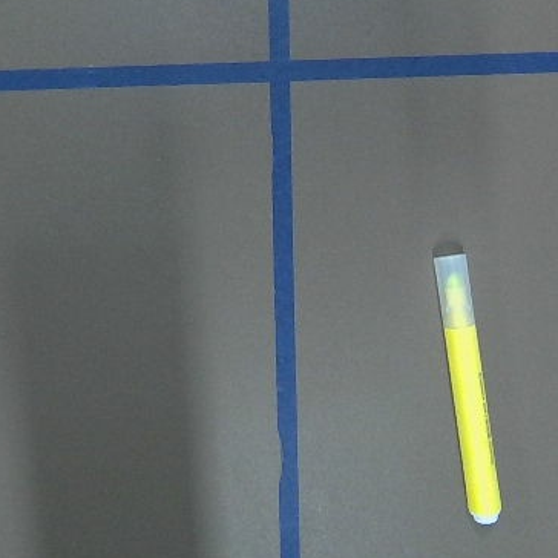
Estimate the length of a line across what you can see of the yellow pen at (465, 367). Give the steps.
Real size ≈ 13.4 cm
Edges: (449, 254), (487, 523)
Size in the image = √((487 - 449)² + (523 - 254)²) = 272 px
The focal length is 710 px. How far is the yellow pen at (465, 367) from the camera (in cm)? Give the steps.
Distance = focal length · real size / size in the image = 710 · 13.4 / 272 = 35.0 cm
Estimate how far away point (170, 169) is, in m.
0.355
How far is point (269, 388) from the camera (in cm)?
36.0
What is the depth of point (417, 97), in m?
0.351
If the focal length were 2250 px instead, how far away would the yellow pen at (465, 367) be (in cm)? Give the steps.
Distance = focal length · real size / size in the image = 2250 · 13.4 / 272 = 110.8 cm
